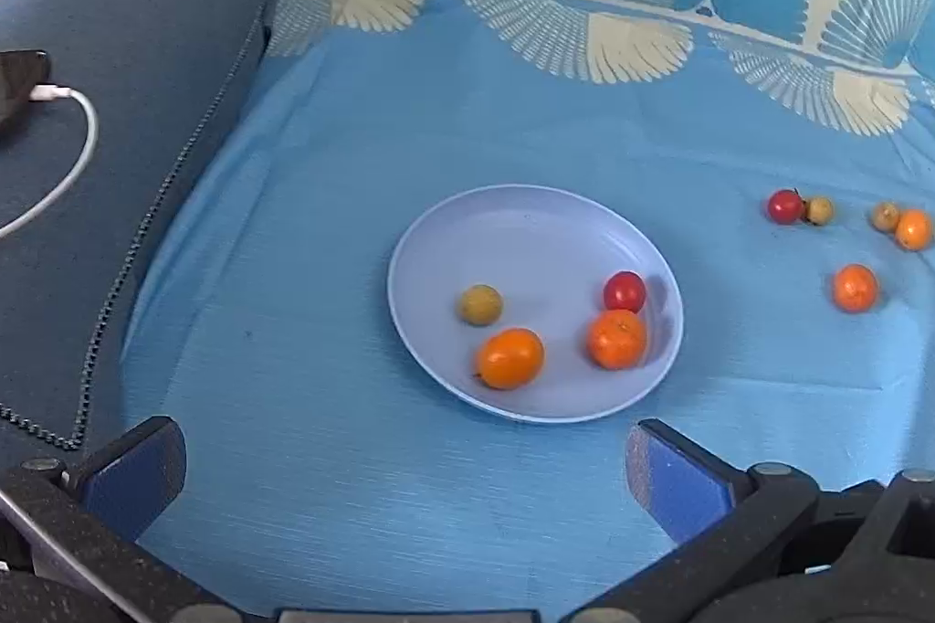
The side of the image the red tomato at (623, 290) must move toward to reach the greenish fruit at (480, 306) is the left.
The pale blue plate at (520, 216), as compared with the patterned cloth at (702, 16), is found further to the left in the image.
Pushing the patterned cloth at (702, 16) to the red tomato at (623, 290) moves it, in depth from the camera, closer
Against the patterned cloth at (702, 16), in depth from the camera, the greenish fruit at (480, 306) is closer.
